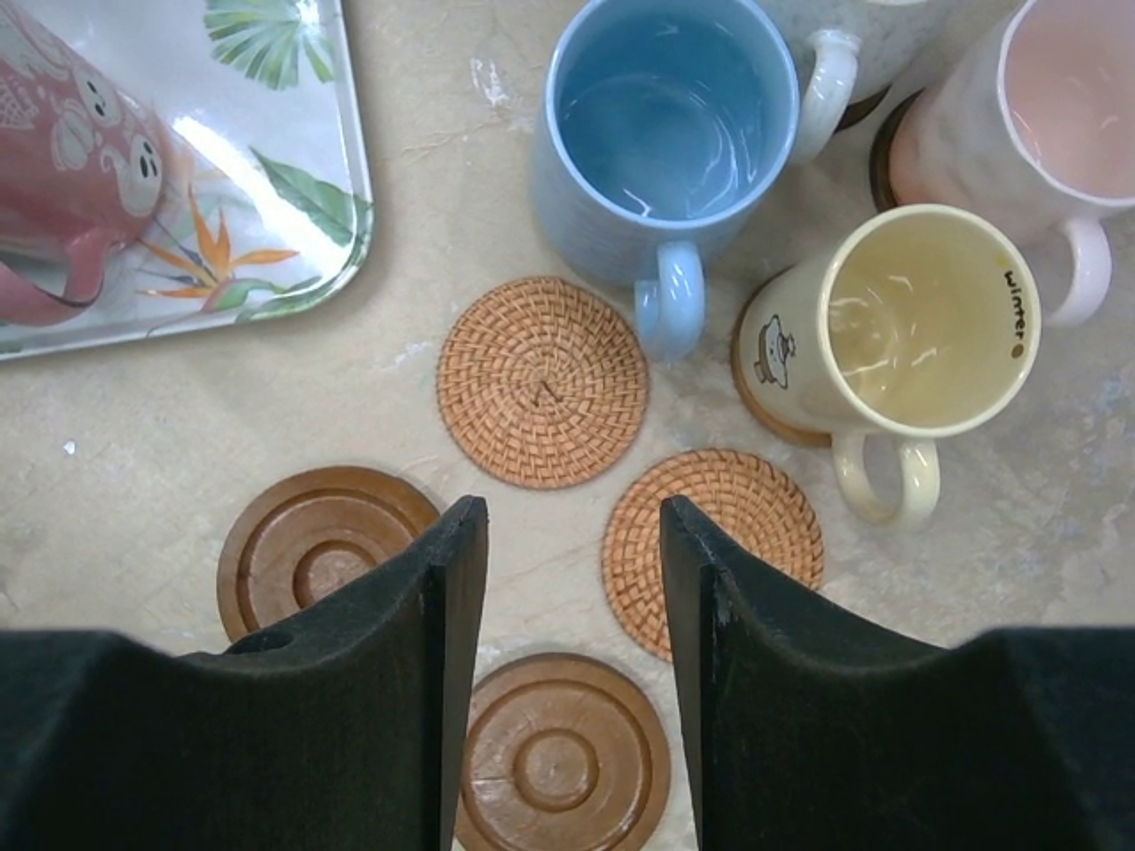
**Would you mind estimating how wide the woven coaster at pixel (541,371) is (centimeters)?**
~9.7 centimeters

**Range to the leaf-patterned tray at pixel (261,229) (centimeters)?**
~32.0 centimeters

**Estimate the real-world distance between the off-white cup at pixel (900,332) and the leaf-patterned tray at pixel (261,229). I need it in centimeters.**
~30.0 centimeters

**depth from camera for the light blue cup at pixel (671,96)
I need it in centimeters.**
~31.7 centimeters

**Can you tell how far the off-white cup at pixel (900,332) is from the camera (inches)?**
~12.7 inches

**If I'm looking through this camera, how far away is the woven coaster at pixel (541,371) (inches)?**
~12.9 inches

